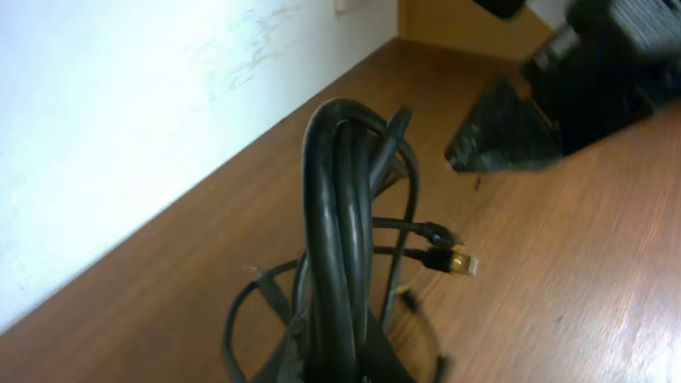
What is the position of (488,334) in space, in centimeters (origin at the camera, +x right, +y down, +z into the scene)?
(16.2, 15.7, 37.7)

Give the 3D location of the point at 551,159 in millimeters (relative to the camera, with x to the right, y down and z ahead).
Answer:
(125, -19, 204)

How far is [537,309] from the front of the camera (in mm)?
389

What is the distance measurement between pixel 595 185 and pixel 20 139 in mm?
743

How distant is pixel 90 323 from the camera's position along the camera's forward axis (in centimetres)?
43.6

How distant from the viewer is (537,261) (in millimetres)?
429

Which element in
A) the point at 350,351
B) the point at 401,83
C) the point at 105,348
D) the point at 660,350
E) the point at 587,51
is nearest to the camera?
the point at 350,351

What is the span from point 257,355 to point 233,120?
38.9cm

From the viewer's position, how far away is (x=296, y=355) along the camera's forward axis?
63 mm

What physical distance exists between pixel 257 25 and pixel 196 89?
0.149 metres

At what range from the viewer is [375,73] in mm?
786

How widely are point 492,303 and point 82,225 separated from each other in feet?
1.777

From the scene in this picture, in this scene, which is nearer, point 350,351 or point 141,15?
point 350,351

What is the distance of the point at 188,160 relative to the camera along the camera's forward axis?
0.564 m

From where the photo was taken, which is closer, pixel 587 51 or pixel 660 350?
pixel 587 51

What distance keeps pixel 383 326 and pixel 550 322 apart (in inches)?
7.21

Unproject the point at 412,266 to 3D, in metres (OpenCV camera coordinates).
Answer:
(0.092, 0.096, 0.444)

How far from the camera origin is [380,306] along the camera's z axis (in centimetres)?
41.1

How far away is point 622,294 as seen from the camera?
0.391 m

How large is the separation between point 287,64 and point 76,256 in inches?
18.10

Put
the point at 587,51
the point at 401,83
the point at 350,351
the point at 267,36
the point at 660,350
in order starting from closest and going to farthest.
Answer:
the point at 350,351, the point at 587,51, the point at 660,350, the point at 267,36, the point at 401,83

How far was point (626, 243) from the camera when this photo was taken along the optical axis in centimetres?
43.4

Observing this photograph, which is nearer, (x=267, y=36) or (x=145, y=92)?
(x=145, y=92)
